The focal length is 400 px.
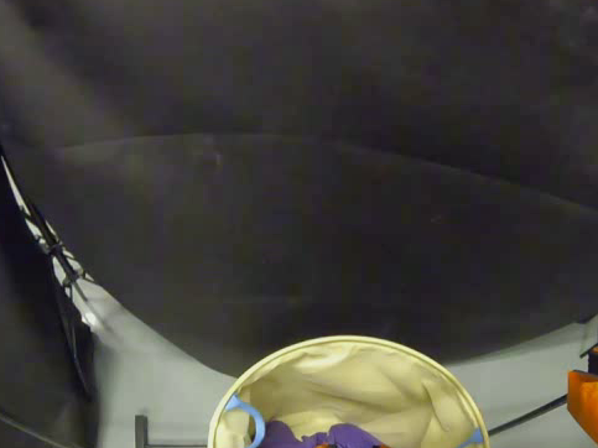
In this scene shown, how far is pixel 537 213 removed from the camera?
490mm

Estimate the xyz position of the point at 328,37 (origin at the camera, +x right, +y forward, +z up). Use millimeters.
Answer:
(22, 373, 222)

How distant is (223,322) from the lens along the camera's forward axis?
649 millimetres

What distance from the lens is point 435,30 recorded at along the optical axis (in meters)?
0.357

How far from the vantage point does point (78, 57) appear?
1.207 ft

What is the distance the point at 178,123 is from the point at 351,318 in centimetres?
44.3

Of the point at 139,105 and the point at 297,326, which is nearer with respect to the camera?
the point at 139,105

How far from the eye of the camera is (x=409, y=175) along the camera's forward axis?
17.83 inches

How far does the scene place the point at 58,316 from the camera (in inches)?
21.03

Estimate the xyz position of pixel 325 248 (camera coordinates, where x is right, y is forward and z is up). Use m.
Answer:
(0.034, 0.525, -0.036)

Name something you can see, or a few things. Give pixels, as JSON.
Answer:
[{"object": "purple garment", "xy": [287, 443]}, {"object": "round cream laundry hamper", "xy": [349, 342]}]

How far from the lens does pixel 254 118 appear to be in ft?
1.387

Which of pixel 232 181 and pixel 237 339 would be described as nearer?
pixel 232 181

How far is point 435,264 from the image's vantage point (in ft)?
1.813

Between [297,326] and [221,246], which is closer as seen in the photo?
[221,246]

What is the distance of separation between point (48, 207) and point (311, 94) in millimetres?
392

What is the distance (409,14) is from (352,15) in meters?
0.058

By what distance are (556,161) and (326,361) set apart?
434 millimetres
